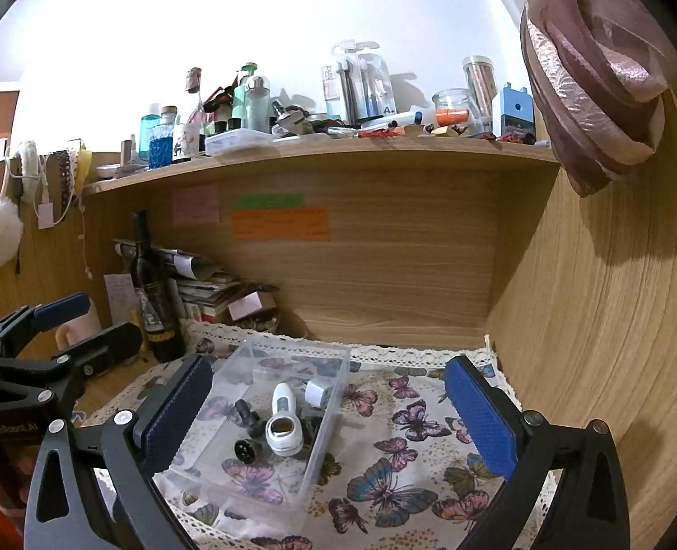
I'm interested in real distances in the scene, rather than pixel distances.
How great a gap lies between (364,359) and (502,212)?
0.359 meters

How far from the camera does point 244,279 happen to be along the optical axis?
0.584m

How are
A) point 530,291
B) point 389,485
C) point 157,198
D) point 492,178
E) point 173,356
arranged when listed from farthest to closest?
point 157,198 → point 173,356 → point 492,178 → point 530,291 → point 389,485

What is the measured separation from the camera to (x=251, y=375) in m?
0.430

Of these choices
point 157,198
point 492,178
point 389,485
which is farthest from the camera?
point 157,198

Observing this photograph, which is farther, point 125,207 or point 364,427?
point 125,207

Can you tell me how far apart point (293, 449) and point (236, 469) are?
80mm

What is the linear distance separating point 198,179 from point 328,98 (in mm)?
270

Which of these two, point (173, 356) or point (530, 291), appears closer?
point (530, 291)

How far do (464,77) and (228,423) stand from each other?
0.708m

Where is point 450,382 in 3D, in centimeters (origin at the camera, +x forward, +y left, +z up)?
(10.3, -4.7, -4.4)

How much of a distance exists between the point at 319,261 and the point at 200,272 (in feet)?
0.825

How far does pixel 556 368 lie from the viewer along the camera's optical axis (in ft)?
0.730

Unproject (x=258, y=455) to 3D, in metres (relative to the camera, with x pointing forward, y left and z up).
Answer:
(0.275, 0.095, -0.217)

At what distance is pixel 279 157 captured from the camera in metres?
0.283

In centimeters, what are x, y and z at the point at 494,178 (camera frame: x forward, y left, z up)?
(42.4, -28.2, 17.5)

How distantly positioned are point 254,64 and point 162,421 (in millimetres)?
556

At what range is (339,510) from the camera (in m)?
0.206

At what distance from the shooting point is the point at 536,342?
10.99 inches

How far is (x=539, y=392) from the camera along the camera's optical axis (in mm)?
247

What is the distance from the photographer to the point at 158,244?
610 mm

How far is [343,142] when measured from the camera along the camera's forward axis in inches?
10.50

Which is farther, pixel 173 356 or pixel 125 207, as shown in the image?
pixel 125 207
